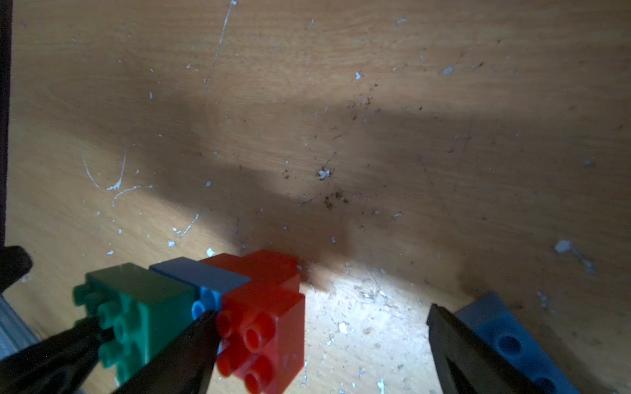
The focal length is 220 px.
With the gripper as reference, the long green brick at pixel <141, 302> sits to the left.
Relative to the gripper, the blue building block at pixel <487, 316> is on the right.
